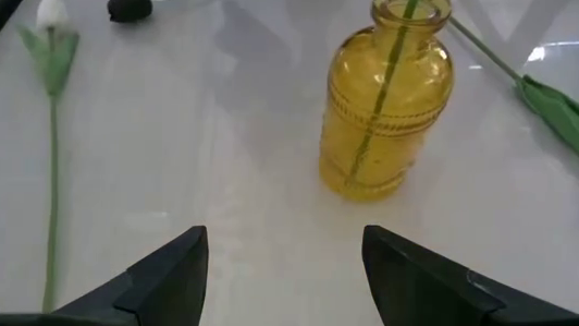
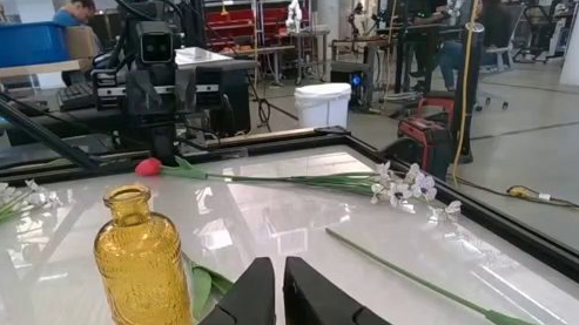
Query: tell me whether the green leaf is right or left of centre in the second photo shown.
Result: Left.
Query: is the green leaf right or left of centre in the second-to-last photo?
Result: Right.
